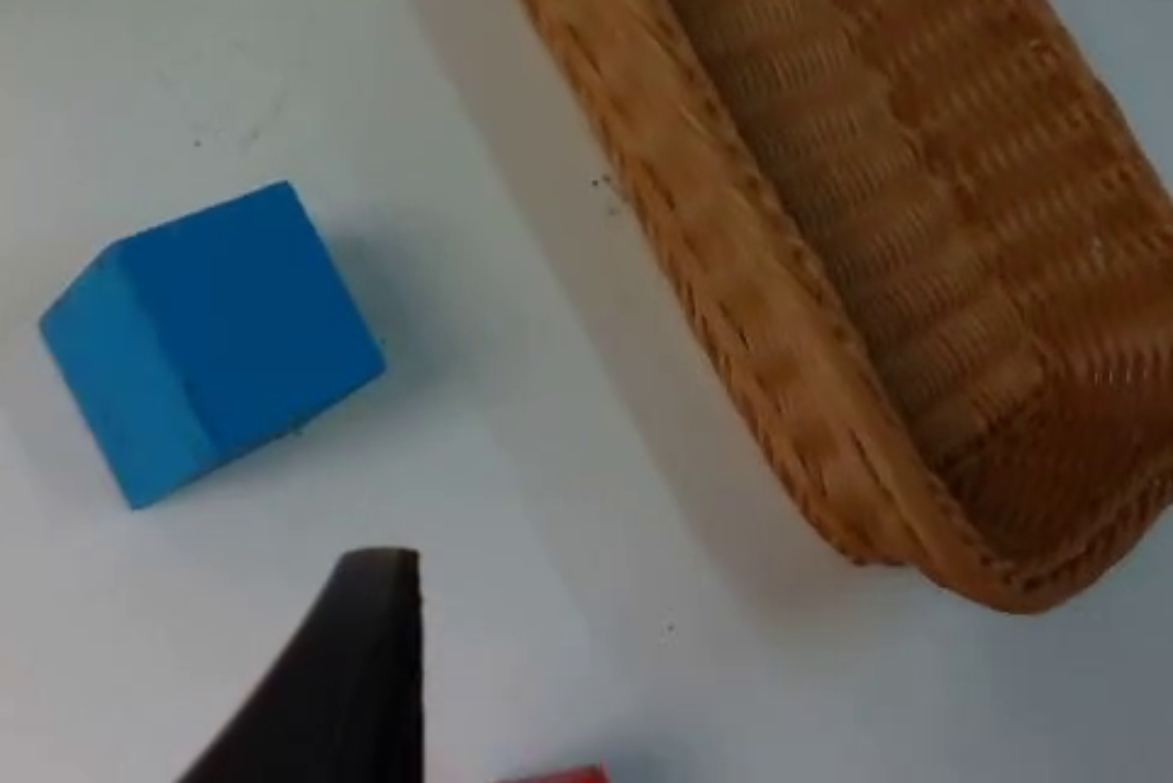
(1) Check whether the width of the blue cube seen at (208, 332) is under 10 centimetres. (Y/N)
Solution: Y
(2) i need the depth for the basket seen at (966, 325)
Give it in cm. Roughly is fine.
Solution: 54 centimetres
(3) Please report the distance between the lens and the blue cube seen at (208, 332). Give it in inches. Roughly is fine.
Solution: 13 inches
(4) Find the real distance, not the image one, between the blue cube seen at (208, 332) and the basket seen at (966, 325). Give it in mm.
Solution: 314 millimetres
